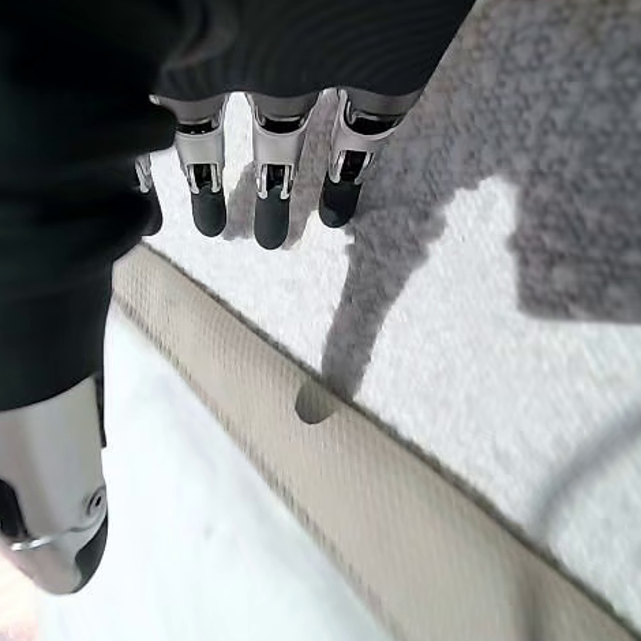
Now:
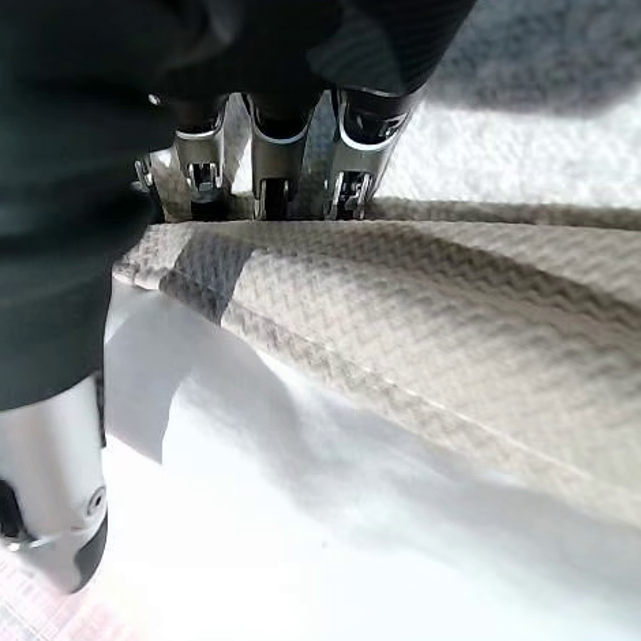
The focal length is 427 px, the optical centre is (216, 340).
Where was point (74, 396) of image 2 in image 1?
on the gripper
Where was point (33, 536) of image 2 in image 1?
on the gripper
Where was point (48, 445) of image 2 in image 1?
on the gripper
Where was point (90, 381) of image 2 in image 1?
on the gripper
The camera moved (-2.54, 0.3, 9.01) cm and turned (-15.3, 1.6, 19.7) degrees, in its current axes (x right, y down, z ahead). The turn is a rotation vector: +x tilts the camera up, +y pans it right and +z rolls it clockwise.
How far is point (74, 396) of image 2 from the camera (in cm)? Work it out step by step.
In image 1: it moves with the camera, so can't triangulate
Depth by eye ≈ 6.3 cm
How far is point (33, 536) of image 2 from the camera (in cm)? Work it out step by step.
In image 1: it moves with the camera, so can't triangulate
Depth by eye ≈ 7.2 cm
